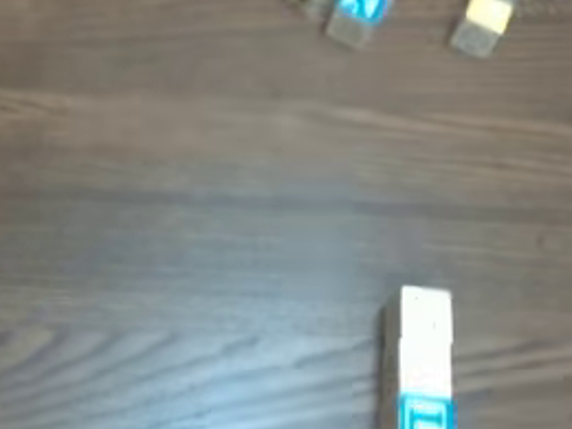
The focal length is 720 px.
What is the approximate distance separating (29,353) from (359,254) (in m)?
0.206

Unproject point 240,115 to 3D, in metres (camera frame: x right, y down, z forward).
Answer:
(-0.032, -0.067, 0.480)

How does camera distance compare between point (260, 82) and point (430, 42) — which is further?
point (430, 42)

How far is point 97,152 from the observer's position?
1.456 feet

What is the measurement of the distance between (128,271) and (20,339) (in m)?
0.072

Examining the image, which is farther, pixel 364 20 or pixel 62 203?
pixel 364 20

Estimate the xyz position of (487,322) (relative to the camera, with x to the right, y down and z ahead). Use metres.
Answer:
(0.122, 0.066, 0.455)

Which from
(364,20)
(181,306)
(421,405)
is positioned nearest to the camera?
(421,405)

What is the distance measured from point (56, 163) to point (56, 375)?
0.132 metres

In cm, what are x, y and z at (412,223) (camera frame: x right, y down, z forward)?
(8.0, 0.5, 47.4)

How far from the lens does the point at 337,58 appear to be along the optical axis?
1.704ft

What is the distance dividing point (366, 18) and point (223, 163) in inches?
5.84

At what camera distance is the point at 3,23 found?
47.0 cm

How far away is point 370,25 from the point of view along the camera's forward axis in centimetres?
50.9

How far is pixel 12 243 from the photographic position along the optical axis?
0.406 metres

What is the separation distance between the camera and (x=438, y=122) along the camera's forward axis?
1.686 feet

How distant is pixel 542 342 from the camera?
457mm

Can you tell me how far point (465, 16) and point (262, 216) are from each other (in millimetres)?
217

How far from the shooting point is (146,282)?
0.415 m

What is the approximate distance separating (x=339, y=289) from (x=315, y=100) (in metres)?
0.138

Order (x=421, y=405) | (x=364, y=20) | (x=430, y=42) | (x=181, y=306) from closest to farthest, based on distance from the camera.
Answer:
(x=421, y=405), (x=181, y=306), (x=364, y=20), (x=430, y=42)

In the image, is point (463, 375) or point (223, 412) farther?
point (463, 375)

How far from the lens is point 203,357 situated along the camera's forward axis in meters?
0.404
